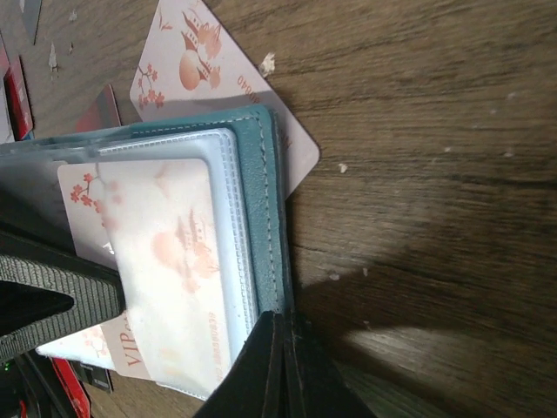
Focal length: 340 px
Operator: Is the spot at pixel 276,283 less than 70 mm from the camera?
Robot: no
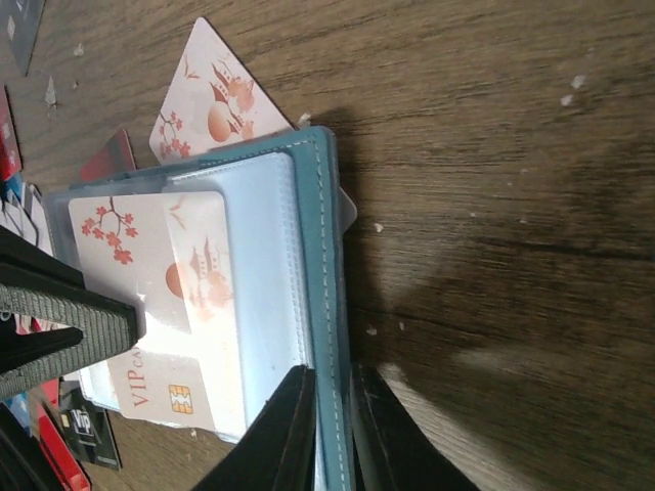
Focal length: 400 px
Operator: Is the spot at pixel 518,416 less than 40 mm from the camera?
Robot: no
